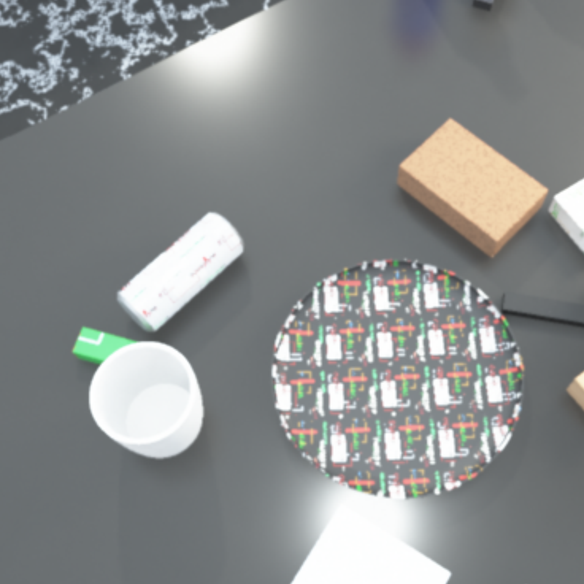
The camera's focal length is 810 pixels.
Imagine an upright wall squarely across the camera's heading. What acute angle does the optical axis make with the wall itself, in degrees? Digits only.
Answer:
25
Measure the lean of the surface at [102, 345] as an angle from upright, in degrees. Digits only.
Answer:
90
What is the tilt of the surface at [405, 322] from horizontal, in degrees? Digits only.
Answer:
0
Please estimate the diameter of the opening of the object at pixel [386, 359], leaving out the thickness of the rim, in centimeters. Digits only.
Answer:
24.4
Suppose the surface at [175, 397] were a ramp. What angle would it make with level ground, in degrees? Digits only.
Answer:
1
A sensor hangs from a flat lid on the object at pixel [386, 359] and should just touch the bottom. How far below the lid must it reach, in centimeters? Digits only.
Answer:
1.6
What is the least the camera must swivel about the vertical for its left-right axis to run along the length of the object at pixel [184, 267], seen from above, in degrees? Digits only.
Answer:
45
